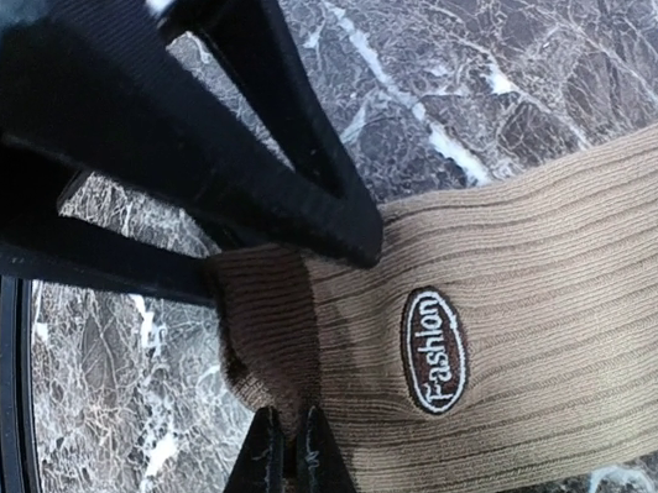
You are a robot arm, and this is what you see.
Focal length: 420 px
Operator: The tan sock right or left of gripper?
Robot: Right
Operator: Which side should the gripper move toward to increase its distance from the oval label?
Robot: Left
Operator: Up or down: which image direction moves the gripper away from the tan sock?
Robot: Down
